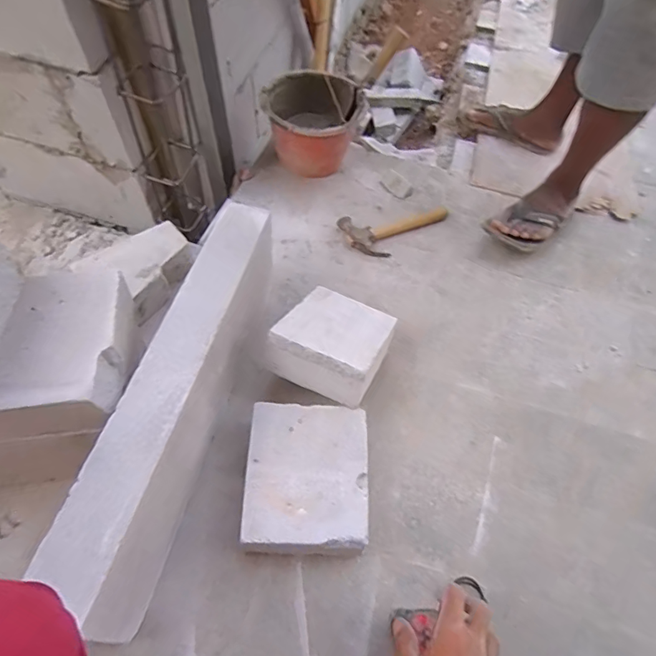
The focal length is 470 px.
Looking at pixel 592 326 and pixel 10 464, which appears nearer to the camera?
pixel 10 464

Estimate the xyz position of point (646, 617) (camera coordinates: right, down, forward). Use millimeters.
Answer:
(428, 388, 629)

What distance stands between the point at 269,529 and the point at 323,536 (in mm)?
69

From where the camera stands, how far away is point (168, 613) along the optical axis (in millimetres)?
588

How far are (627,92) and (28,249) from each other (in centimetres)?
112.4

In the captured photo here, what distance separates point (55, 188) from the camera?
1.155m

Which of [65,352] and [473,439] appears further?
[473,439]

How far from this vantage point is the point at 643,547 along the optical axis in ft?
2.254

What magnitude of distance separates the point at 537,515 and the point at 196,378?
541 millimetres

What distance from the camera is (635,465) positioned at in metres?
0.761

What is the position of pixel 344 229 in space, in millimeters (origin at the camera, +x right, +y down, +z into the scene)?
(35, -208, 991)

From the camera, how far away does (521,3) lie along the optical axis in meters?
1.672

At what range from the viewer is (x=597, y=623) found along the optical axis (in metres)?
0.625

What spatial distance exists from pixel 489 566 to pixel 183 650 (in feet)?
1.376

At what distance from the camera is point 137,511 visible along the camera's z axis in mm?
486

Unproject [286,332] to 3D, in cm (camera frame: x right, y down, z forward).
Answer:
(-6.1, 0.6, 69.0)

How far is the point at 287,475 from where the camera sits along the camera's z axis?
0.636 metres

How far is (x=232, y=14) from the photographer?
3.057 feet

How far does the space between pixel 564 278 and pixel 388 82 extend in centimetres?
103.6

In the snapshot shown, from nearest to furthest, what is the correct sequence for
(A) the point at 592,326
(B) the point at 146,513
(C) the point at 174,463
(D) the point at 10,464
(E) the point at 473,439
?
(B) the point at 146,513, (C) the point at 174,463, (D) the point at 10,464, (E) the point at 473,439, (A) the point at 592,326

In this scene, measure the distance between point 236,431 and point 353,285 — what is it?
37.5 centimetres

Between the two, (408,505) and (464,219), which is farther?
(464,219)

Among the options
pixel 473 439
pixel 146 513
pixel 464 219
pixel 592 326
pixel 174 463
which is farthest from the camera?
pixel 464 219
